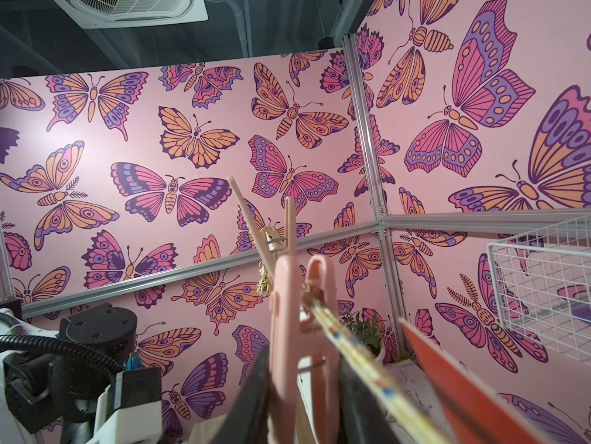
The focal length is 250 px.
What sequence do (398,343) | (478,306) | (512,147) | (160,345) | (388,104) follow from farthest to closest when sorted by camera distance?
(398,343)
(160,345)
(388,104)
(478,306)
(512,147)

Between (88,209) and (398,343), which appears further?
(398,343)

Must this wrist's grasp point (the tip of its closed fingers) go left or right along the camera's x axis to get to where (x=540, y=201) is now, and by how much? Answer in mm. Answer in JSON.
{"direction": "right", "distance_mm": 360}

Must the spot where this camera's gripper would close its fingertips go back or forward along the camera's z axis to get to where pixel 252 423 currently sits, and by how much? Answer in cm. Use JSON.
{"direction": "back", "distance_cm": 3.3}

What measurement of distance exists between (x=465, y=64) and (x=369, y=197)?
1.359 feet

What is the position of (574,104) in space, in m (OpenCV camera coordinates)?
(0.350, -0.136, 0.298)

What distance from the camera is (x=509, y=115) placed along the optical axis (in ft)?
1.227

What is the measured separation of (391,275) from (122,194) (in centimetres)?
81.3

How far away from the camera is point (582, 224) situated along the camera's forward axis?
28.8cm

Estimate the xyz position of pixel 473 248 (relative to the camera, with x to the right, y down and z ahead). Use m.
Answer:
(0.357, 0.050, 0.488)

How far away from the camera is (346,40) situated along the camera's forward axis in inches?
29.89

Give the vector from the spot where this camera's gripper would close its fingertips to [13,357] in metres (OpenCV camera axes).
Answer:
(-0.314, 0.089, 0.190)

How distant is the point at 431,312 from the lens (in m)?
0.659

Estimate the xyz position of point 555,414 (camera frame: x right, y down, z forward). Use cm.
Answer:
(42.1, 29.0, 39.5)

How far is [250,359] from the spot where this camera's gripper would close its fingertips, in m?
0.732

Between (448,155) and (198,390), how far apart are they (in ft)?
2.777

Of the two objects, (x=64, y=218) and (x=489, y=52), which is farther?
(x=64, y=218)

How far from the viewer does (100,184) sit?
2.237 ft

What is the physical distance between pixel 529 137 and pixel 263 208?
59.2 cm

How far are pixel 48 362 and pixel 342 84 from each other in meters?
0.854

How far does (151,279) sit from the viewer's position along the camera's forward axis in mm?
678

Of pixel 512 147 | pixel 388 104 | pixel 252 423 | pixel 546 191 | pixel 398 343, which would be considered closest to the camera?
pixel 252 423

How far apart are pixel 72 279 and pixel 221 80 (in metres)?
0.641

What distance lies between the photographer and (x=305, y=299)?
83 mm

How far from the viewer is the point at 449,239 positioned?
545 mm

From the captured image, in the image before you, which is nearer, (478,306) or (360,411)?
(360,411)

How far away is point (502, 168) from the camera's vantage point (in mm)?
399
